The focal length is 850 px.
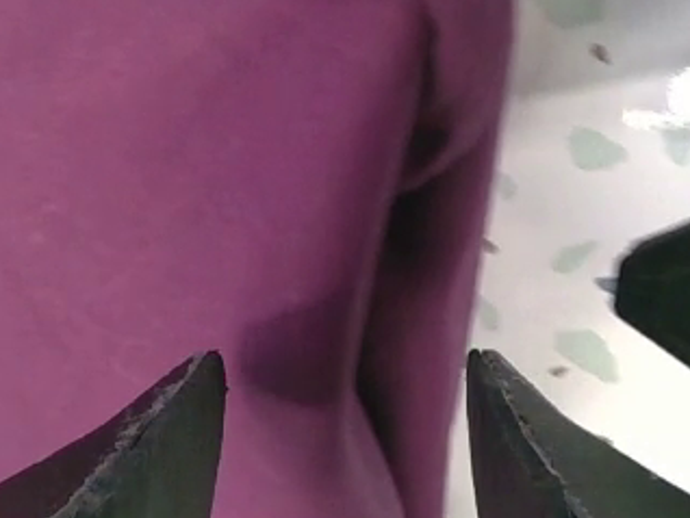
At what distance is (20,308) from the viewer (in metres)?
0.202

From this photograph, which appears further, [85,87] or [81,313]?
[81,313]

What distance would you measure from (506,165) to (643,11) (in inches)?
2.09

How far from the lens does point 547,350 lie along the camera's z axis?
25.0 cm

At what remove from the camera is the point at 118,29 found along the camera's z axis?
0.159 meters

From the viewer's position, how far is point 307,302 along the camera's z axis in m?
0.163

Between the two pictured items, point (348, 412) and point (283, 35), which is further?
point (348, 412)

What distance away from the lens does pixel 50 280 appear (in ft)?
0.637

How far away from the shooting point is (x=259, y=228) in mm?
162

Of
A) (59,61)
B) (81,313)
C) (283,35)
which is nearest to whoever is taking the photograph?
(283,35)

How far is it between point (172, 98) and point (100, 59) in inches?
0.65

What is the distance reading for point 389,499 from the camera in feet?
0.643

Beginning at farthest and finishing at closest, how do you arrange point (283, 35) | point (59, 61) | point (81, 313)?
point (81, 313)
point (59, 61)
point (283, 35)

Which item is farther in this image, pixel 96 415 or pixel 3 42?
pixel 96 415

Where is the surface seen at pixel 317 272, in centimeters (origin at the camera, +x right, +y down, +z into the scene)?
(-0.5, 0.2, 16.0)

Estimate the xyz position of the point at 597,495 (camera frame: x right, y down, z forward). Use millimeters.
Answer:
(25, 24, 85)

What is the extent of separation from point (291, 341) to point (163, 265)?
33mm

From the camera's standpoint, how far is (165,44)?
0.512 ft

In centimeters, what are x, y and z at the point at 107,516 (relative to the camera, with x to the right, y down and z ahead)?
(-2.3, 2.5, 8.6)

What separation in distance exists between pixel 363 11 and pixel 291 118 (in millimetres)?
24

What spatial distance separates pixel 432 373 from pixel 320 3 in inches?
3.72

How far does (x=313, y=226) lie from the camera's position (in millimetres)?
157
